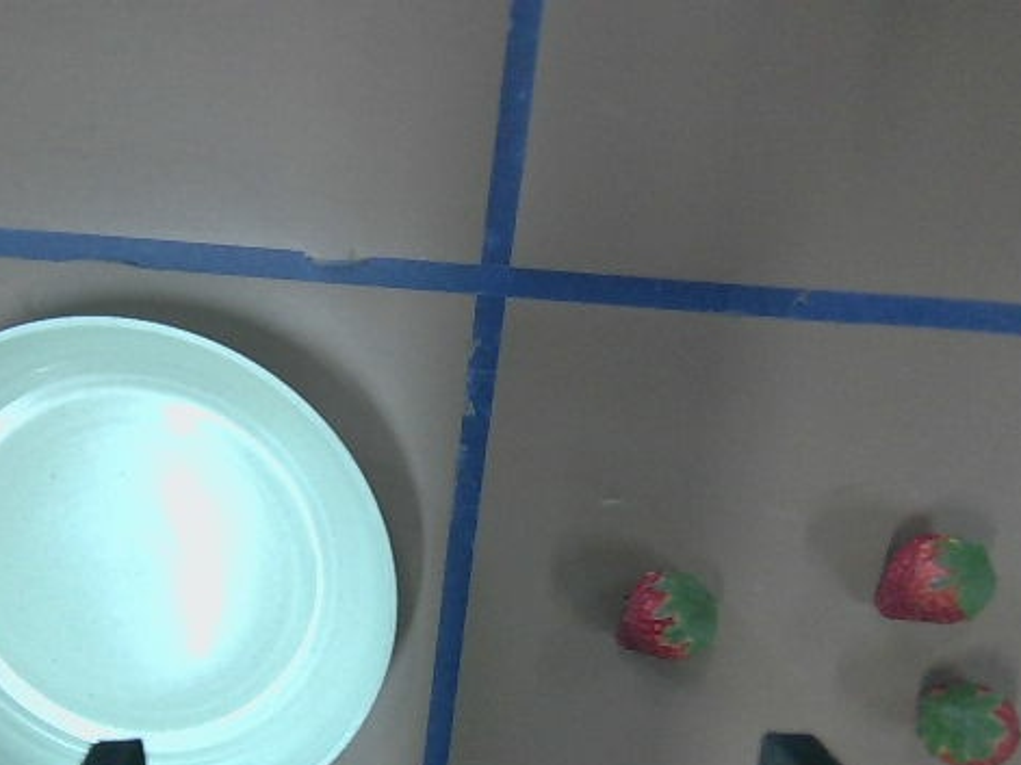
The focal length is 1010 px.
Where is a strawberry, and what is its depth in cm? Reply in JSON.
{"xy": [939, 579], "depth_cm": 32.9}
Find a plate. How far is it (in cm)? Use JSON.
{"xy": [111, 536], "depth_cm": 36.9}
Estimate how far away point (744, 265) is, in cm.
32.7
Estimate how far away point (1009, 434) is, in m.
0.34
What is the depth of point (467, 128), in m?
0.32
